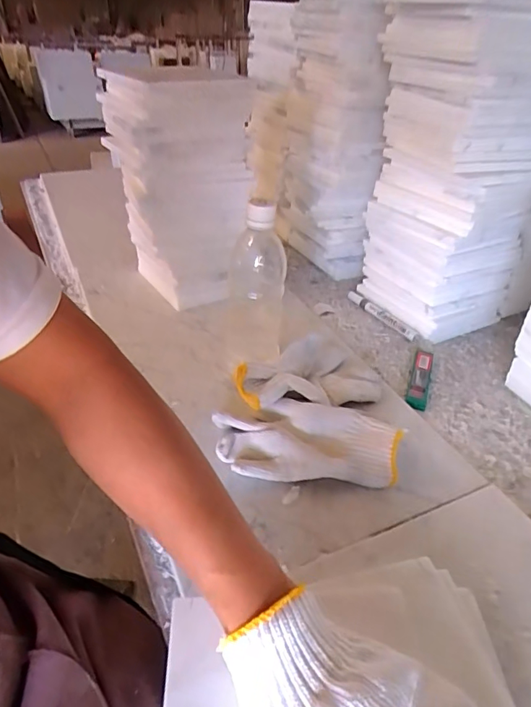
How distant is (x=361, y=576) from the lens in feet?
1.11

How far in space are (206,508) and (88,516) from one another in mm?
1206

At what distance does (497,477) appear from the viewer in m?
0.49

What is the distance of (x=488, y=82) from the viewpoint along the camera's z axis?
0.50 meters

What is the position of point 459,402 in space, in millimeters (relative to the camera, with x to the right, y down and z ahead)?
(236, 60, 583)

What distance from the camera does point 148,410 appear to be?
1.026 ft

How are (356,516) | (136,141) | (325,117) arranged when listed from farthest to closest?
(325,117) > (136,141) > (356,516)

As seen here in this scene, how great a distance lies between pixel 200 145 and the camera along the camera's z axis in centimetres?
61.7

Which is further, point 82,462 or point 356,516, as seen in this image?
point 356,516

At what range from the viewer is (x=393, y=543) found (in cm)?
41.0

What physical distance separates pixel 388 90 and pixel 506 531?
0.57m

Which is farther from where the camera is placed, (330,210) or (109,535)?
(109,535)

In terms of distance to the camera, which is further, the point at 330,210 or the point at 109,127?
the point at 330,210

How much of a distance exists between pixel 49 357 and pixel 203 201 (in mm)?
424

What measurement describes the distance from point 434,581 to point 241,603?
0.16 meters

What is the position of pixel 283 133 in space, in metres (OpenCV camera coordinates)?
(0.033, -0.399, 0.866)

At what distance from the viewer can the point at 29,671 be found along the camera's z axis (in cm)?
32.3

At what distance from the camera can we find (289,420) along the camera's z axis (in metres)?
0.50

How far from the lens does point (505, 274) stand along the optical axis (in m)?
0.71

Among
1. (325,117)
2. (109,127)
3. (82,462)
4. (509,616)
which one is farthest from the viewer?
(325,117)

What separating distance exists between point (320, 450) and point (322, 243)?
45.4 centimetres

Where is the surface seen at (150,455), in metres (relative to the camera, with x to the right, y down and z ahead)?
(-0.072, 0.064, 0.298)

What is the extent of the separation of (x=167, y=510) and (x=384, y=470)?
0.23m
